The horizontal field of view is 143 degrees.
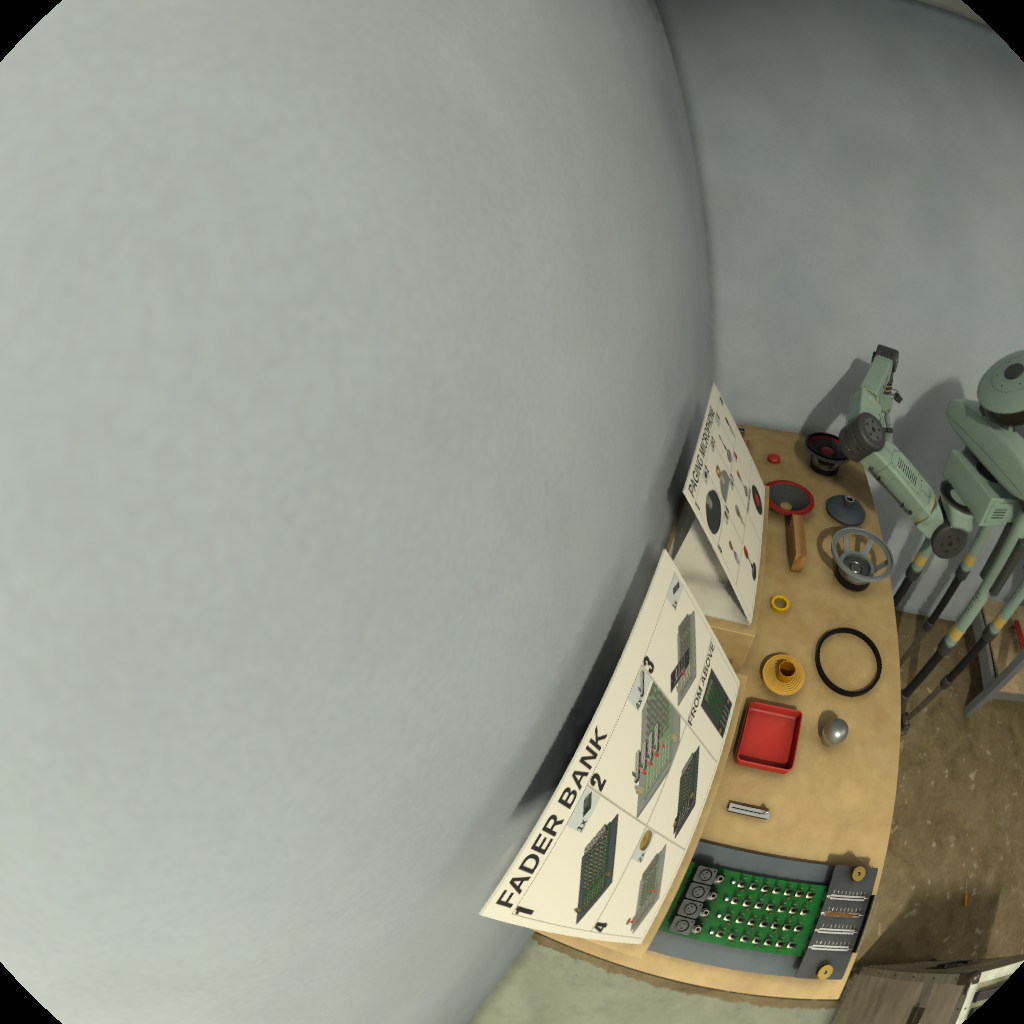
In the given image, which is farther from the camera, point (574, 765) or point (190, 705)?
point (574, 765)

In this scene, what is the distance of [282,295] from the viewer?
4.13 inches

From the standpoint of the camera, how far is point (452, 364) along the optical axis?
18.3 cm

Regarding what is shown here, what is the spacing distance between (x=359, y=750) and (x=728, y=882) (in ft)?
2.069

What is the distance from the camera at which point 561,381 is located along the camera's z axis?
283 mm

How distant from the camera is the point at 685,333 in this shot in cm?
73.6

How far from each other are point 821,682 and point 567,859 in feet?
2.158

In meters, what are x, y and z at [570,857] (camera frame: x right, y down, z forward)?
(0.050, 0.298, 0.264)

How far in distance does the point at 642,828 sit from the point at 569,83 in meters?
0.720

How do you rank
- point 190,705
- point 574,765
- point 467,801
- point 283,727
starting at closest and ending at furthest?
point 190,705 < point 283,727 < point 467,801 < point 574,765

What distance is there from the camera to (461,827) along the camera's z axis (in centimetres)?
27.0

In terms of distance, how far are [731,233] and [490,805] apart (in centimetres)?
152.1

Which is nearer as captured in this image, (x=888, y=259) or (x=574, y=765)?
(x=574, y=765)

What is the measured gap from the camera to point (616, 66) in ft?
0.953

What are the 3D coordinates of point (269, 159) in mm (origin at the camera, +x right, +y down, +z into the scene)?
(-79, -114, 81)

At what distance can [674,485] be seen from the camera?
0.816 m

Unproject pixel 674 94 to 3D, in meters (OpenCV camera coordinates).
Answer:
(0.426, -1.094, 0.612)

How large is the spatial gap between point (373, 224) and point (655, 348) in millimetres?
481

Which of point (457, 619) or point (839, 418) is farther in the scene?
point (839, 418)

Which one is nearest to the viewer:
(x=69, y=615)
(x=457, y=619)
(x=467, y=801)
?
(x=69, y=615)

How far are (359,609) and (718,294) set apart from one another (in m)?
1.458

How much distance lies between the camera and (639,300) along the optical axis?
0.427m

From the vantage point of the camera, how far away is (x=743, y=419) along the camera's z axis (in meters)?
1.365
